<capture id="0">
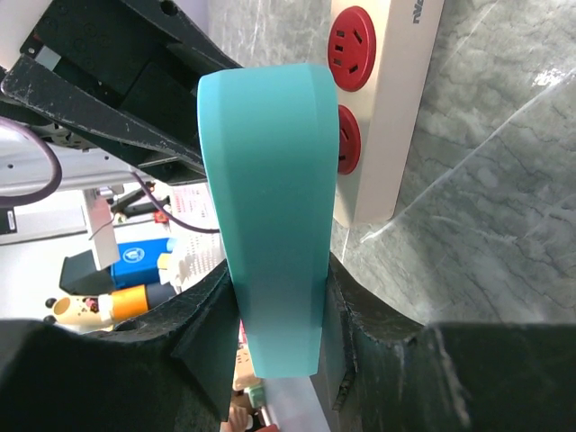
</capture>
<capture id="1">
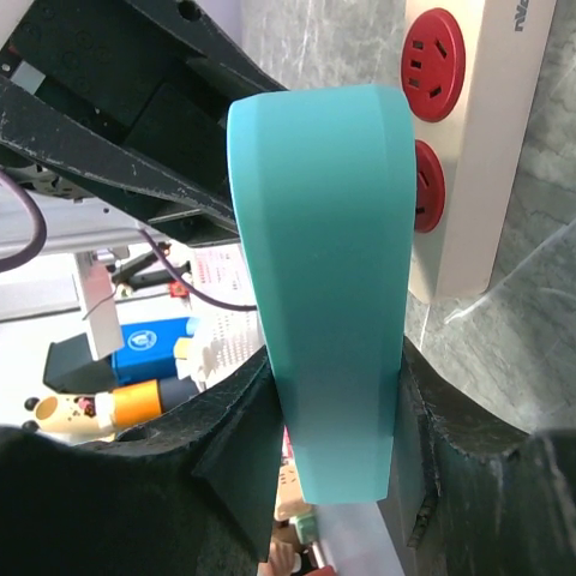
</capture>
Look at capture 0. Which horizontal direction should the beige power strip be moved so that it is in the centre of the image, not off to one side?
left
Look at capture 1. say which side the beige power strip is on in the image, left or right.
right
